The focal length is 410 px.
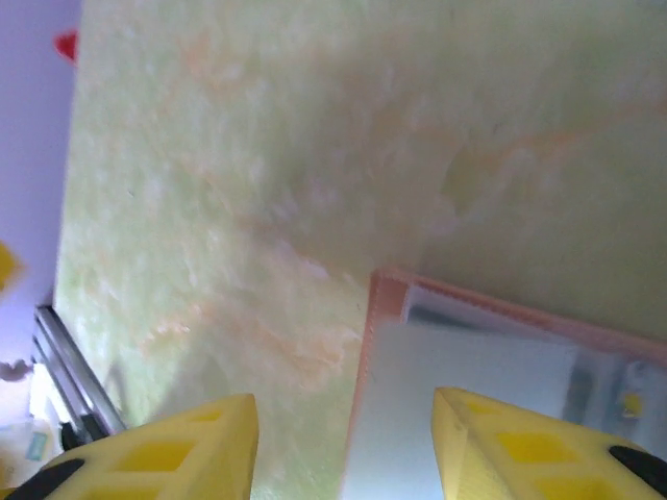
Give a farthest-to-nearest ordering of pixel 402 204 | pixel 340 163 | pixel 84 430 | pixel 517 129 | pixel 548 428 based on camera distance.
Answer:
1. pixel 84 430
2. pixel 340 163
3. pixel 402 204
4. pixel 517 129
5. pixel 548 428

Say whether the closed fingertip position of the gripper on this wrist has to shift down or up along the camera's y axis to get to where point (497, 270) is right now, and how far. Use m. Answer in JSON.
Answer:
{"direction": "up", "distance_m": 0.031}

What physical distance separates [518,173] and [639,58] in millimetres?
38

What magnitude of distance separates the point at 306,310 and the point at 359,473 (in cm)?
6.8

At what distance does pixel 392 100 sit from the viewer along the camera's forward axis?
0.149 m

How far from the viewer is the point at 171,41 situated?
0.886 feet

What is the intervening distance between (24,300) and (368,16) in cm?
55.8

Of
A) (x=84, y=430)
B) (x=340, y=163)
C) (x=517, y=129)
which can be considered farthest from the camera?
(x=84, y=430)

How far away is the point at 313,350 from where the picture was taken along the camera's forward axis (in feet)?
0.580

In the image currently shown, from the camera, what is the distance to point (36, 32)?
0.437m

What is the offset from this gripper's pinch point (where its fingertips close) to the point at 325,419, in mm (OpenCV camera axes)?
(-6, 35, 78)

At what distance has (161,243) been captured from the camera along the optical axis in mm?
278

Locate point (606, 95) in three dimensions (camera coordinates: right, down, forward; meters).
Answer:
(0.070, -0.040, 0.104)

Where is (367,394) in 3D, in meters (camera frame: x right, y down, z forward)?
(0.012, 0.055, 0.156)

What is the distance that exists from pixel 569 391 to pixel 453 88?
96 mm

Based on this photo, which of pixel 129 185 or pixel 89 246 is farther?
pixel 89 246

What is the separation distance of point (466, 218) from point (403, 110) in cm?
4.6

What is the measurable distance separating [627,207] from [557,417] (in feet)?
0.186

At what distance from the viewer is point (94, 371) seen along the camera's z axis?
1.233 ft

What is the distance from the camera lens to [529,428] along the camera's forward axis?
0.232ft

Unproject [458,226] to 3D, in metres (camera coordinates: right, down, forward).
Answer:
(0.039, -0.008, 0.131)

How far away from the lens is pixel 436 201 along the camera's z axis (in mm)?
137

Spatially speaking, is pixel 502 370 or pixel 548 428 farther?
pixel 502 370

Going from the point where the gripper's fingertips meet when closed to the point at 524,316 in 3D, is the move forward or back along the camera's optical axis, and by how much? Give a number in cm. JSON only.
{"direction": "forward", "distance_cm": 2.2}

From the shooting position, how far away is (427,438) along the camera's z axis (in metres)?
0.138

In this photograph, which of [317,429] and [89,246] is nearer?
[317,429]

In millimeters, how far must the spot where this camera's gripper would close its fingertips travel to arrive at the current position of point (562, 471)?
47
